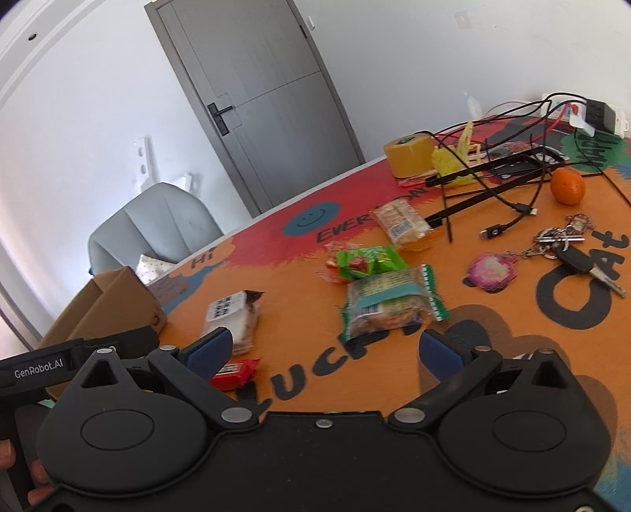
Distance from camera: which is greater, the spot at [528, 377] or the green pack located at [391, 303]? green pack located at [391, 303]
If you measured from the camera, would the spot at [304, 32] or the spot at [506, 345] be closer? spot at [506, 345]
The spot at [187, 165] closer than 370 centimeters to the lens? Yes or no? Yes
